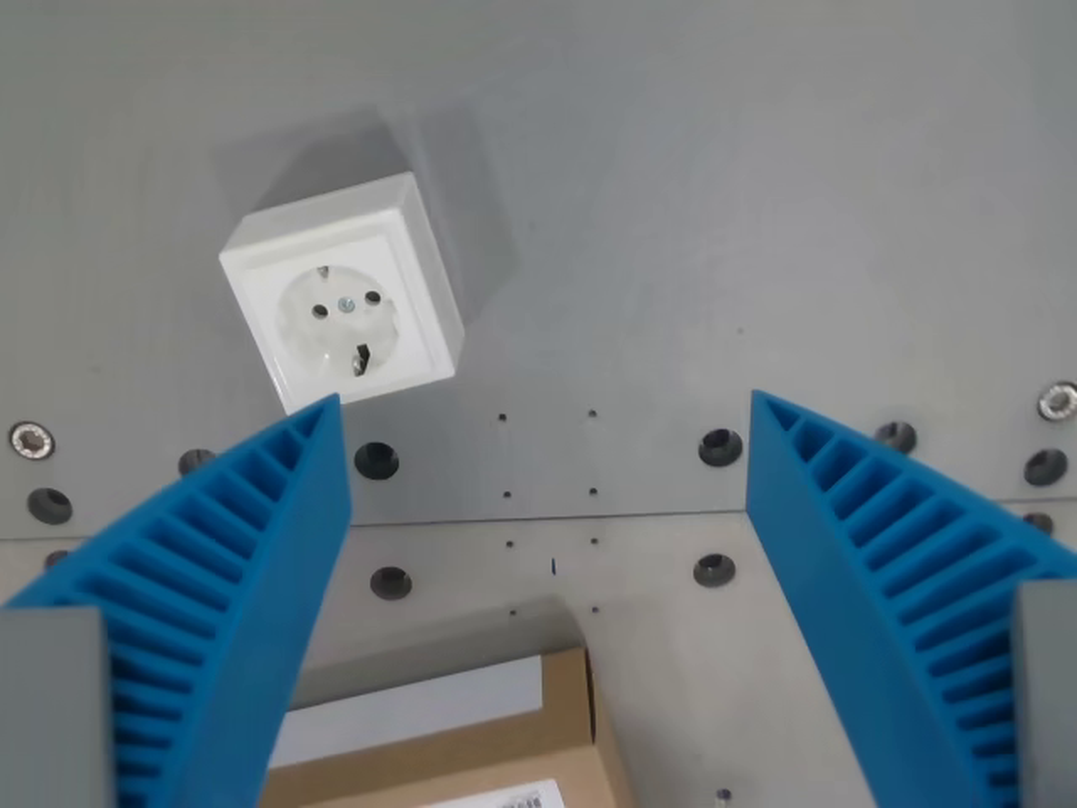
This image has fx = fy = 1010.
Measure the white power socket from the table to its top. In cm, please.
roughly 5.1 cm
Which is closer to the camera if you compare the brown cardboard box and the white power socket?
the white power socket
